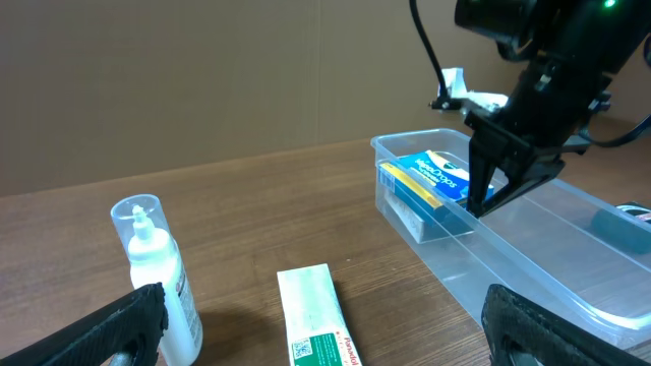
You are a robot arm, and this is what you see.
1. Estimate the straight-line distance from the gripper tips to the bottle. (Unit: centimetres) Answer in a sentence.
From the fingertips, the distance to the bottle comes to 16.5 cm.
